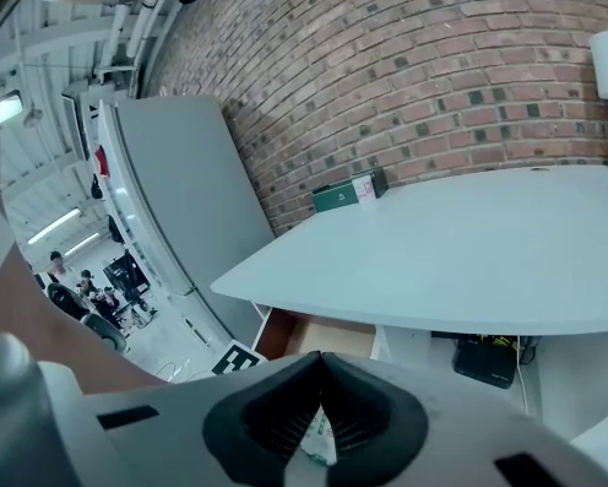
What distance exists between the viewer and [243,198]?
0.96 meters

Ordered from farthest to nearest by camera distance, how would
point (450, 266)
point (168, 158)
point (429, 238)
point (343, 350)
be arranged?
point (168, 158) > point (343, 350) > point (429, 238) > point (450, 266)

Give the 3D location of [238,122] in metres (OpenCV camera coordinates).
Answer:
(-0.382, -0.694, 0.941)

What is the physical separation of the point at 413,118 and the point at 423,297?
0.66m

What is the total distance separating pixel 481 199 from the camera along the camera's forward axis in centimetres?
28.8

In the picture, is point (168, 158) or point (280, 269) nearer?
point (280, 269)

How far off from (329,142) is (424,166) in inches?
15.60

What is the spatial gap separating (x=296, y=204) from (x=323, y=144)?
34.5cm

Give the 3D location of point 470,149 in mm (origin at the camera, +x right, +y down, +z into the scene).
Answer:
(549, -330, 449)

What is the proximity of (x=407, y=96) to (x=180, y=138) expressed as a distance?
3.075 ft

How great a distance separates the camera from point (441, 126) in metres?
0.47

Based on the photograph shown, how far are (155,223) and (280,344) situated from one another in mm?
640

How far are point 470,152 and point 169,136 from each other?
3.870 ft

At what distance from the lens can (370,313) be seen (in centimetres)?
16.9

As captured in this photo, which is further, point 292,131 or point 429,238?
point 292,131

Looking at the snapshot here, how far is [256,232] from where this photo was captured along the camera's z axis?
1006mm

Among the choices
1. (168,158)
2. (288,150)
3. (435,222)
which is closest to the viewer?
(435,222)

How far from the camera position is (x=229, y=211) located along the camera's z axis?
891 millimetres

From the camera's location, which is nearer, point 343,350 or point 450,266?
point 450,266

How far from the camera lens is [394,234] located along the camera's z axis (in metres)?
0.30

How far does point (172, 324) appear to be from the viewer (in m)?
2.28

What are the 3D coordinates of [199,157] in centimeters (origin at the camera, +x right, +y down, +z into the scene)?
(-49.6, -40.6, 78.2)

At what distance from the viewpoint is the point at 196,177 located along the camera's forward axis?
30.33 inches
